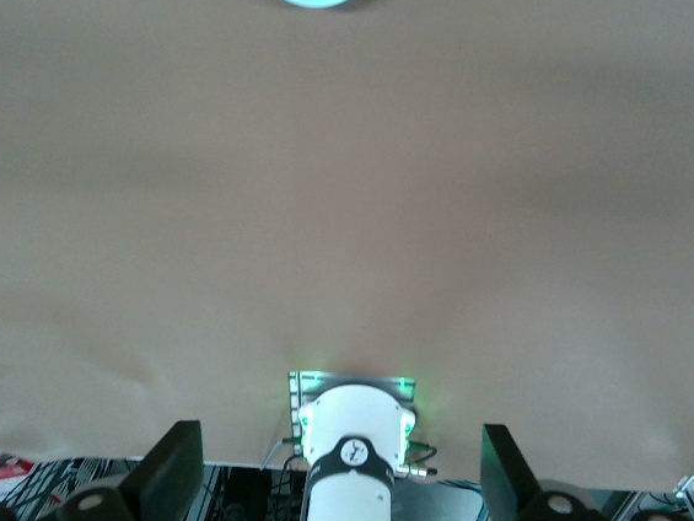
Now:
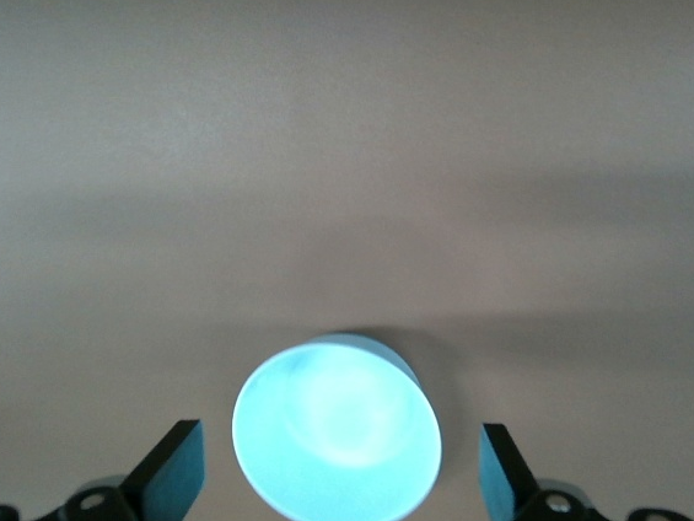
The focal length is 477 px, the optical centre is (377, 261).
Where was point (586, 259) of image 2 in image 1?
out of view
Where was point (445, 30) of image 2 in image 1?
out of view
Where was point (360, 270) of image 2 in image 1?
out of view
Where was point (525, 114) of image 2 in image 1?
out of view
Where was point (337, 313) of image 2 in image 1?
out of view
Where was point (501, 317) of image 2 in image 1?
out of view
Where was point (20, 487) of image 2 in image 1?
[42, 8]
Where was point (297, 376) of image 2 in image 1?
out of view
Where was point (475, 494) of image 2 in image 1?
[403, 11]
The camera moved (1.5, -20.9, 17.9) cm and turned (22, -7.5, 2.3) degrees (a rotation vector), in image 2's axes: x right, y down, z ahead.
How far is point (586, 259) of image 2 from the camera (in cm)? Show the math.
Same point in image 1: out of view, so can't triangulate
Estimated depth ≈ 27.0 cm
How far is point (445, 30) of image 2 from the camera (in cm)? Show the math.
Same point in image 1: out of view, so can't triangulate
Estimated depth ≈ 25.2 cm
